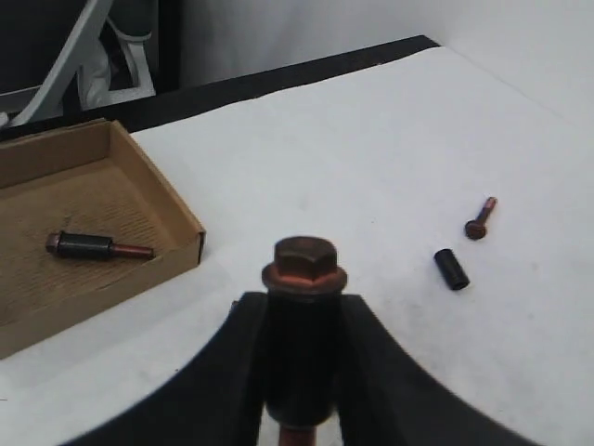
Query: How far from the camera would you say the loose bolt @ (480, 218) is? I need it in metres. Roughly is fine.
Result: 0.45 m
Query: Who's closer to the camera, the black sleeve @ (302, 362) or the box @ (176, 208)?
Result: the black sleeve
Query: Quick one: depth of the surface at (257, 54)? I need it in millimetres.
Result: 1157 mm
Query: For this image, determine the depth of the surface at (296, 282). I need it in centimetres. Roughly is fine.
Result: 10 cm
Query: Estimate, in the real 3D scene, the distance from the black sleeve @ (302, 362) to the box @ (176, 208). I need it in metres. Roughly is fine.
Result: 0.26 m
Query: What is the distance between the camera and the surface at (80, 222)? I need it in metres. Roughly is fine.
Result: 0.37 m
